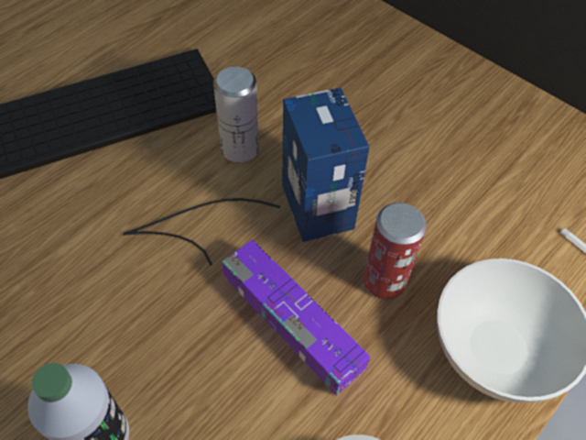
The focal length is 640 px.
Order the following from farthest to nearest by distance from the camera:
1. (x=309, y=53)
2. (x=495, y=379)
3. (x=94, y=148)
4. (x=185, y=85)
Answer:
1. (x=309, y=53)
2. (x=185, y=85)
3. (x=94, y=148)
4. (x=495, y=379)

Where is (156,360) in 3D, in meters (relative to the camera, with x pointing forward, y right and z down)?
(0.719, -0.155, 0.159)

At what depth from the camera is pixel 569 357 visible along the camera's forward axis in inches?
27.47

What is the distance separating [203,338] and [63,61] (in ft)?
1.73

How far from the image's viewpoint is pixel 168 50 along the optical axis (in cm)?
100.9

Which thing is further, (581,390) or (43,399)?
(581,390)

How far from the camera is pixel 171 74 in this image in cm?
95.6

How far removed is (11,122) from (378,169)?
522 millimetres

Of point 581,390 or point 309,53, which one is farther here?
point 581,390

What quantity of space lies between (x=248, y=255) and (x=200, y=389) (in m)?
0.16

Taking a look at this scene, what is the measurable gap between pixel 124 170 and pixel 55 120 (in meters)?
0.13

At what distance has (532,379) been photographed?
2.316 ft

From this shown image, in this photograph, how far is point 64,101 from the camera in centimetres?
92.4

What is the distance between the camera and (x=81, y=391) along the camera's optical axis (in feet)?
1.83

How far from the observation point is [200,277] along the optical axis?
0.78m

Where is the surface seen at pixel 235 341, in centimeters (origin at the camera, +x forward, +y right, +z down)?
(73.4, -6.6, 14.0)

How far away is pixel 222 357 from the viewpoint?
72.3 cm
